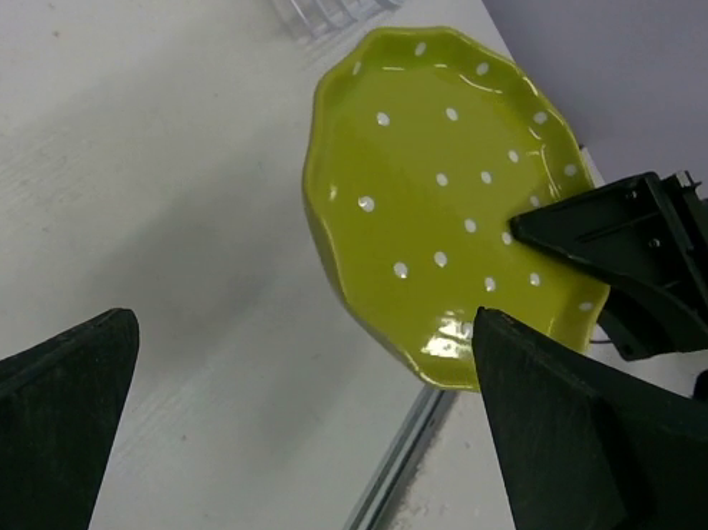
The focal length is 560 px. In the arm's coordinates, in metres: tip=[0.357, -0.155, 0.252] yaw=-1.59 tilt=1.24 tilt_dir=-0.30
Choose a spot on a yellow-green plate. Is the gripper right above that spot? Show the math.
Yellow-green plate: at (437, 143)
Going straight down, the gripper lands at: (59, 367)
Gap right in the picture ≈ 0.123 m
Gap up in the picture ≈ 0.108 m
Picture right, in the arm's axes = (cos(yaw), sin(yaw)) = (cos(-1.59), sin(-1.59)) = (-0.019, -1.000)
Picture up, in the arm's axes = (-sin(yaw), cos(yaw)) = (1.000, -0.019)
Move = gap right × picture right + gap up × picture up = 0.123 × (-0.019, -1.000) + 0.108 × (1.000, -0.019) = (0.106, -0.125) m
Target = tip + move = (0.357, -0.155) + (0.106, -0.125) = (0.463, -0.280) m
Length of the move = √(0.106² + (-0.125)²) = 0.164 m
Lined up (within 0.02 m)? 0.164 ≥ 0.02, so no
